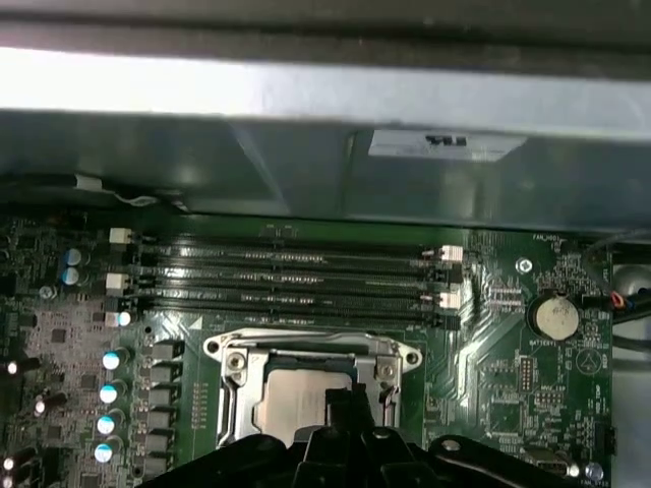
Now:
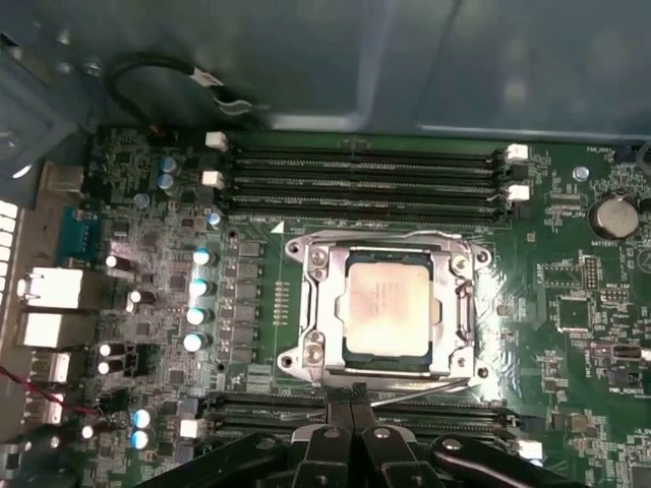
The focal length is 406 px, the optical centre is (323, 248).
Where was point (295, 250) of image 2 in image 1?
[214, 349]
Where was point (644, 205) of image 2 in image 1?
[588, 302]
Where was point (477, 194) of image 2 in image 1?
[410, 291]
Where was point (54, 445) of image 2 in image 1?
out of view
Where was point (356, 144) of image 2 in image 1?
[281, 231]
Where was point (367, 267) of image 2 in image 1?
[287, 374]
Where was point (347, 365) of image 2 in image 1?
hidden
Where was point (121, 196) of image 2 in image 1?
[26, 287]
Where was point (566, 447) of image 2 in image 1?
out of view
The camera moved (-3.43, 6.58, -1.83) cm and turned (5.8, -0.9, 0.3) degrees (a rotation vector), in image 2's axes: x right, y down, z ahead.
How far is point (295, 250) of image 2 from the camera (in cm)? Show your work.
In image 1: (214, 349)
Lens distortion: small
With the camera's turn undone = (214, 349) rotated by (-5.8, 0.9, -0.3) degrees = (218, 394)
Disparity in y = 394 - 250 = 144 px
Pixels from centre = 394 - 248 = 146 px
Depth = (focal length * move down - pixels from centre * move ahead) / disparity = (406 * 6.58 - 146 * (-1.83)) / 144 = (2671.48 - (-267.18)) / 144 = 2938.66 / 144 = 20.4 cm
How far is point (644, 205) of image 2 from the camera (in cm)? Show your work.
In image 1: (588, 302)
Lens distortion: small
With the camera's turn undone = (588, 302) rotated by (-5.8, 0.9, -0.3) degrees = (603, 344)
Disparity in y = 344 - 205 = 139 px
Pixels from centre = 344 - 248 = 96 px
Depth = (focal length * move down - pixels from centre * move ahead) / disparity = (406 * 6.58 - 96 * (-1.83)) / 139 = (2671.48 - (-175.68)) / 139 = 2847.16 / 139 = 20.5 cm
